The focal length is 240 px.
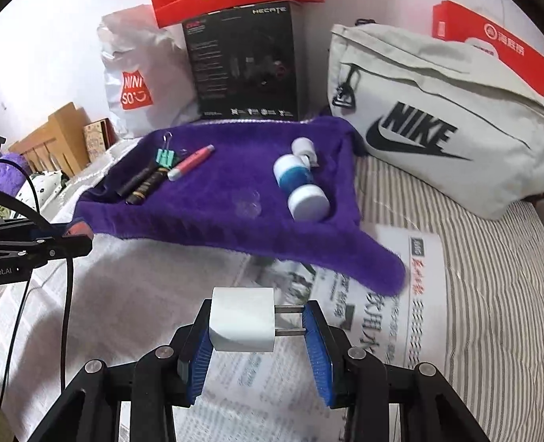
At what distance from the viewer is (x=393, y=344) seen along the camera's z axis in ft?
0.468

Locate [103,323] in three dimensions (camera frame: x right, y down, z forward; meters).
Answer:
(-0.151, 0.089, 0.166)

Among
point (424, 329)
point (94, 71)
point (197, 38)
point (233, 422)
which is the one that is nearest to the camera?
point (233, 422)

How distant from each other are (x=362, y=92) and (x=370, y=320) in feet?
0.905

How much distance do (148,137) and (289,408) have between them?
1.432ft

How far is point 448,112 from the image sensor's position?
0.206 meters

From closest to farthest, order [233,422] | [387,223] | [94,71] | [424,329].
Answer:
[233,422] < [424,329] < [387,223] < [94,71]

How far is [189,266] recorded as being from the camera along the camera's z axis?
0.213 m

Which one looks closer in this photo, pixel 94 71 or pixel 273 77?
pixel 273 77

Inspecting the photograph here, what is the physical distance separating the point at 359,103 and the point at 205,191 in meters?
0.232

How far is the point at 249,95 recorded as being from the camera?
1.385 feet

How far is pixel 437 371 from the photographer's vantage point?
58mm

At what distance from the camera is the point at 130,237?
24.3cm

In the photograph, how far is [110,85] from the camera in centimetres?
39.8

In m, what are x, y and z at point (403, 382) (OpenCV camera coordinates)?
(0.046, 0.053, 0.060)

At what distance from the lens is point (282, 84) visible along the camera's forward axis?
1.273ft

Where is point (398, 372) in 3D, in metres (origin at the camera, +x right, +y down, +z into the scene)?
(0.046, 0.052, 0.065)

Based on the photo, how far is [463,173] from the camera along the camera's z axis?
0.719ft

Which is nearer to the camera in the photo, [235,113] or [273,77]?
[273,77]

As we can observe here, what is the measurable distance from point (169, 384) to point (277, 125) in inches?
13.47

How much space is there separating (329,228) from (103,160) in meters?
0.515

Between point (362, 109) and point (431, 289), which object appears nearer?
point (431, 289)

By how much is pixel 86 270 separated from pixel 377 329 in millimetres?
299
